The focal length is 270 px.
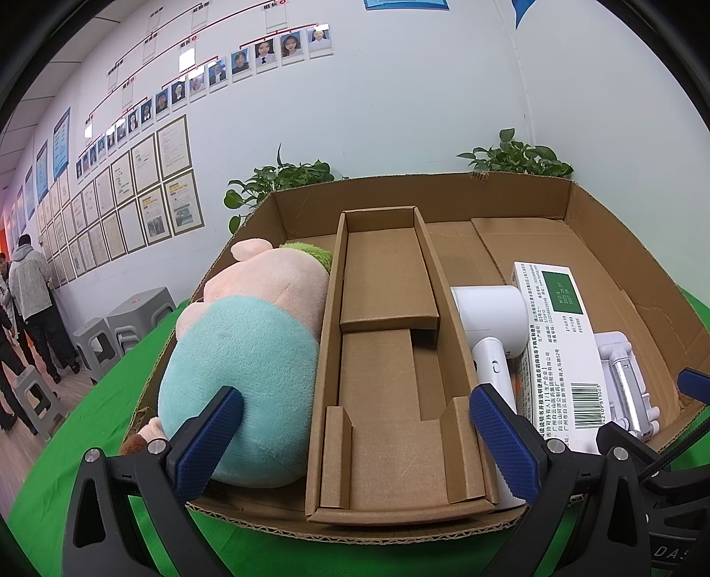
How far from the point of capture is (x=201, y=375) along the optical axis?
0.110m

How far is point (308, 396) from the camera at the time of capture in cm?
12.8

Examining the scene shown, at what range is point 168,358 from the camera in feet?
0.496

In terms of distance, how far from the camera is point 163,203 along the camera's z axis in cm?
116.1

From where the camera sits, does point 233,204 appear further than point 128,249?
No

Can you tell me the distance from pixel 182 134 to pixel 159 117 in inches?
10.07

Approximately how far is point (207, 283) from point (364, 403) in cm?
14.1

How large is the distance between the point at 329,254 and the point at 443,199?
203mm

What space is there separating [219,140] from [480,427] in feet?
4.701

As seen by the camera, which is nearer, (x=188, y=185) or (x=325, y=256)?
(x=325, y=256)

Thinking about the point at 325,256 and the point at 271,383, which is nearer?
the point at 271,383

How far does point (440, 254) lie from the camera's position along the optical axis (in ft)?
0.991

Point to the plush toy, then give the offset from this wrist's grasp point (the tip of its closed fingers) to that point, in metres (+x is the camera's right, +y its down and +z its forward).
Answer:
[249,355], offset (-0.050, -0.011, -0.010)

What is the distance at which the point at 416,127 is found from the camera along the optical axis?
942 millimetres

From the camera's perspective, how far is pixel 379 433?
0.444ft

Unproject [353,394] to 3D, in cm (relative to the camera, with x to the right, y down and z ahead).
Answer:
(-0.1, 5.4, 15.9)

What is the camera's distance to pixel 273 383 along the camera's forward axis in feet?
0.388

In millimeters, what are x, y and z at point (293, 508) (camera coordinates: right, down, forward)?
(-35, 117, 123)
